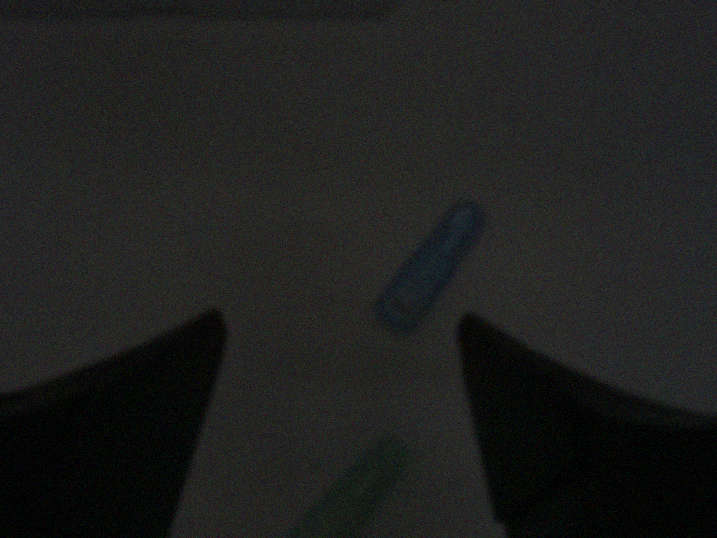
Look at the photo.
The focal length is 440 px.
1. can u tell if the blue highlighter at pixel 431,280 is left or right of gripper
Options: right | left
right
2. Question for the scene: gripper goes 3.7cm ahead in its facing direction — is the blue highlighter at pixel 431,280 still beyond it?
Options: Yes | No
Yes
